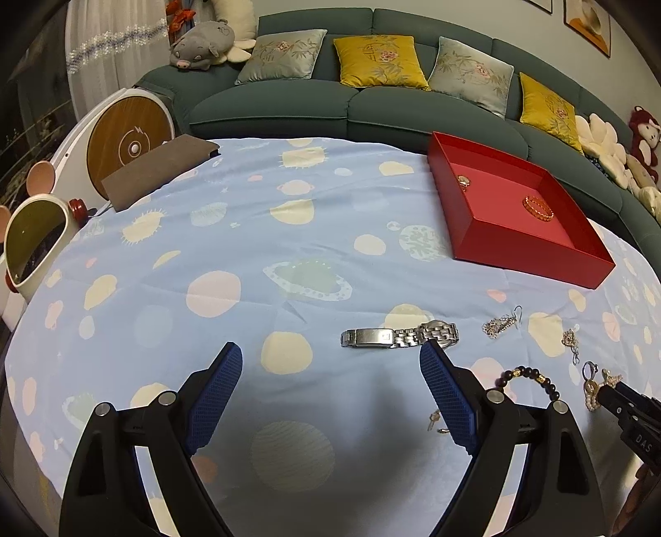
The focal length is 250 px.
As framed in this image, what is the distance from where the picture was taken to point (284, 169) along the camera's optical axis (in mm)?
321

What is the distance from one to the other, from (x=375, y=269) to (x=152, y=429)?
192mm

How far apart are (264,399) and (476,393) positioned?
0.395ft

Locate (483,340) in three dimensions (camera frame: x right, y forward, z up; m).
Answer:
(0.117, 0.170, -0.049)

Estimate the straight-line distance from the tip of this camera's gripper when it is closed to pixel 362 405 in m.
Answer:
0.048

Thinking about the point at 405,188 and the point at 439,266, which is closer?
the point at 439,266

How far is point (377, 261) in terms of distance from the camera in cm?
22.0

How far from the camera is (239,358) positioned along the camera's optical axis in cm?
11.1

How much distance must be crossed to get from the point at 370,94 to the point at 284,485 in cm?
107.4

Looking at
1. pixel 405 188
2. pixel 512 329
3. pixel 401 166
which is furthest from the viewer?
pixel 401 166

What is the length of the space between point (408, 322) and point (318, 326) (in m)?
0.066

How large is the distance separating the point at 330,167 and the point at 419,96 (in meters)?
0.824

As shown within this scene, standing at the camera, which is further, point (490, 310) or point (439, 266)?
point (439, 266)

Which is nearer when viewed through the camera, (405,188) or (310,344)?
(310,344)

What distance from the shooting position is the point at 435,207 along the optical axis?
0.907 feet

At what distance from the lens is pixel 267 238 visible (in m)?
0.232

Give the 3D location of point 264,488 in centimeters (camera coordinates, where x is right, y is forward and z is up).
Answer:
(-3.8, 10.5, -12.0)

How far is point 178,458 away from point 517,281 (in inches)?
11.06

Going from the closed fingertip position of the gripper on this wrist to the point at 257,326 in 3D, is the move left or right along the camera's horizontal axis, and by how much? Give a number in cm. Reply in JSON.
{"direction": "left", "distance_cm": 5.3}

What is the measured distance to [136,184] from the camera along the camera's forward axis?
0.967ft

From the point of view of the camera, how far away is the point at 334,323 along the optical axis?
0.588 feet

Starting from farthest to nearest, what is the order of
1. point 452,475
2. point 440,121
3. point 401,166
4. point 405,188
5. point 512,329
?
point 440,121
point 401,166
point 405,188
point 512,329
point 452,475

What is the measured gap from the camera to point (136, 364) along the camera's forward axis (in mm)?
145

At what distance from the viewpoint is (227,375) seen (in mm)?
96

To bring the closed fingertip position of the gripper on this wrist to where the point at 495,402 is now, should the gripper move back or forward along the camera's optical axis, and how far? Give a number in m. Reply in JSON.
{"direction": "back", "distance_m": 0.067}

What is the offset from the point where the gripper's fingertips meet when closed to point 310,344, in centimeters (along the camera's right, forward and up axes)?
(-1.4, 3.8, -1.0)

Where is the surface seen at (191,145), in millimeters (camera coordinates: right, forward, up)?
(-258, 373, 243)
